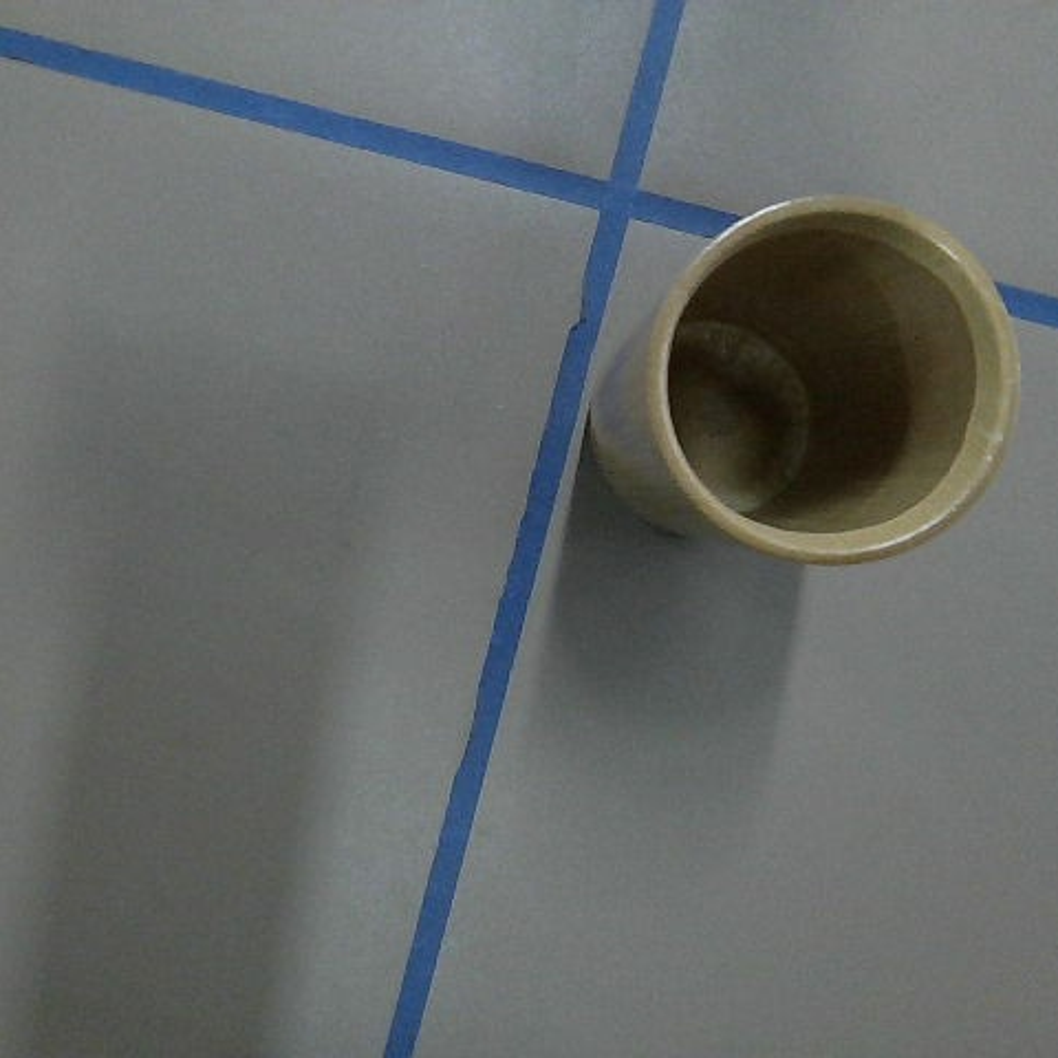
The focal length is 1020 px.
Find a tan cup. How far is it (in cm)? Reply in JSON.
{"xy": [812, 406], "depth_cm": 34.2}
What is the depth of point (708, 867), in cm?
35.9
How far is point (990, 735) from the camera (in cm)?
35.9
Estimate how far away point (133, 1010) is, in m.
0.357
